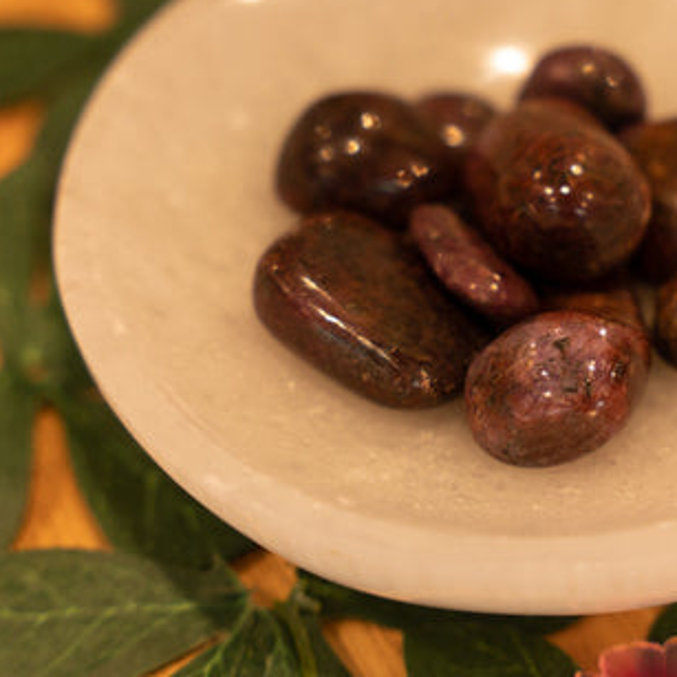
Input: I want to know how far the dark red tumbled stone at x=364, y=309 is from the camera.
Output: It's roughly 21.8 centimeters from the lens.
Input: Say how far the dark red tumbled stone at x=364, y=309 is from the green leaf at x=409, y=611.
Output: Estimated: 3.8 centimeters.
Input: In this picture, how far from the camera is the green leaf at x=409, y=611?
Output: Roughly 21.8 centimeters.
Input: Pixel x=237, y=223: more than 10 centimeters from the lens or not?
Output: yep
